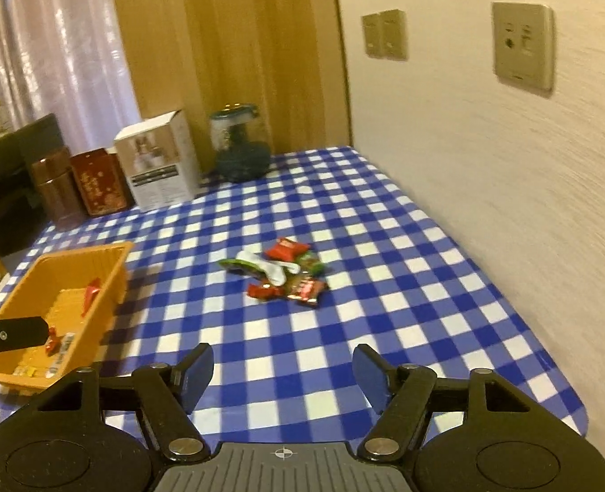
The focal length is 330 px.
The distance from the camera to the spot at (127, 107) is 1.387 m.
The spot at (390, 351) lies at roughly 0.325 m from the camera.
Taking the spot at (39, 266) as the reference, the spot at (54, 156) is farther away by 0.156 m.
The spot at (289, 302) has a depth from the camera of 0.405 m.
The depth of the spot at (81, 277) is 0.473 m.
The distance from the camera to the spot at (376, 119) is 0.669 m.
